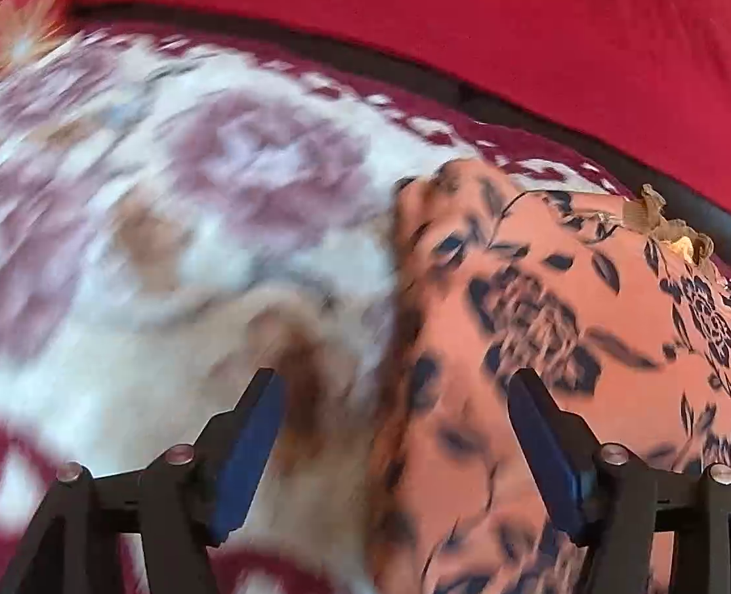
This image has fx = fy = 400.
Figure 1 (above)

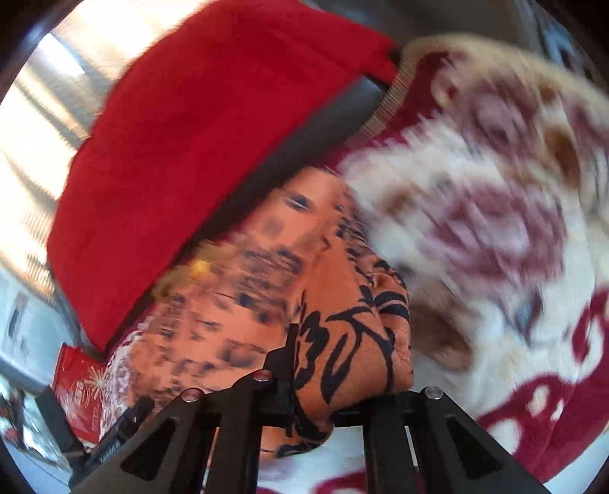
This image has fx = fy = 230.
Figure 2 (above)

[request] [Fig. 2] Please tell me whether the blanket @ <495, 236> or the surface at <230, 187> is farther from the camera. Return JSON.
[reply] {"result": "surface at <230, 187>"}
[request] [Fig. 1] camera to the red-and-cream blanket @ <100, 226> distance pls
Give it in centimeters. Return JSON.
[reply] {"result_cm": 16.5}
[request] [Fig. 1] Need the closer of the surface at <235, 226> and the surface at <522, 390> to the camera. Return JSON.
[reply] {"result": "surface at <522, 390>"}
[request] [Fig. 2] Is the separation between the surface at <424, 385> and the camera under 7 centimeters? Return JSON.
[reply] {"result": false}
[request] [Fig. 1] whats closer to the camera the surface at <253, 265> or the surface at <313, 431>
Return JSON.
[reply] {"result": "surface at <313, 431>"}
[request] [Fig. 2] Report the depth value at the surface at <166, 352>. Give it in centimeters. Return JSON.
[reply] {"result_cm": 22.6}
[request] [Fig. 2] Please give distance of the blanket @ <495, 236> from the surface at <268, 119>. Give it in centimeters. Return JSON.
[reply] {"result_cm": 36.5}
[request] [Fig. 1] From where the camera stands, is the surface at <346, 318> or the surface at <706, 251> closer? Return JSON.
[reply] {"result": "surface at <346, 318>"}
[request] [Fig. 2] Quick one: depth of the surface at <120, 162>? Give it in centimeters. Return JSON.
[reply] {"result_cm": 34.2}
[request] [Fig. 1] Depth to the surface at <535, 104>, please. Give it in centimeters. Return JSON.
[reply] {"result_cm": 36.3}
